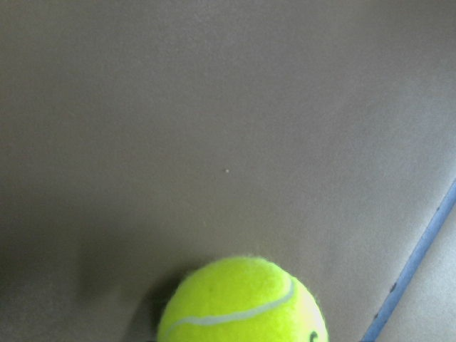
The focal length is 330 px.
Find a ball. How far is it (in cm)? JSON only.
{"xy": [239, 298], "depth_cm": 11.4}
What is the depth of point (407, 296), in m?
0.202
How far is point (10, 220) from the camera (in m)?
0.131
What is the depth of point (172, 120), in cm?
14.5
